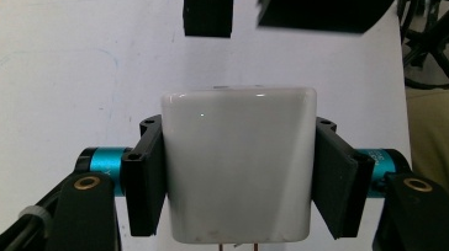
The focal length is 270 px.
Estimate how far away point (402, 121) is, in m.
0.25
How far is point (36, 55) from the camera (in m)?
0.34
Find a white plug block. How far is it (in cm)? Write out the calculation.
Pixel: (238, 131)
Edges: (167, 165), (312, 165)
Apparent span = 312 - 167 = 145 px
True span ≈ 4.2 cm
Depth = focal length × true span / apparent span = 270 × 4.2 / 145 = 7.8 cm
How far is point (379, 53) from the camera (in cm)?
26.6
